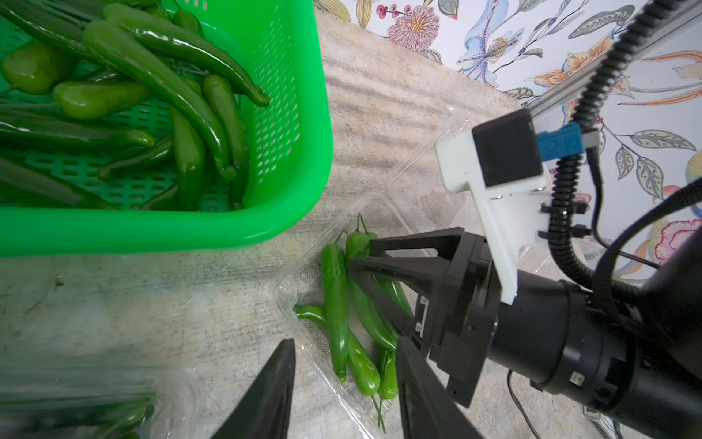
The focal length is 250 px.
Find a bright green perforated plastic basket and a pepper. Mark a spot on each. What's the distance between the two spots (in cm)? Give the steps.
Bright green perforated plastic basket: pixel (264, 31), depth ≈ 22.4 cm
Pepper: pixel (166, 38), depth ≈ 15.8 cm
Offset in the image plane ≈ 6.5 cm
Depth offset = 22.4 - 15.8 = 6.6 cm
Straight-line distance = √(offset in the image plane² + depth offset²) = √(6.5² + 6.6²) = 9.3 cm
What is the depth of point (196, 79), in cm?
18.9
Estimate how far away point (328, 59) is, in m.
0.324
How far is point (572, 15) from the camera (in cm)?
44.0
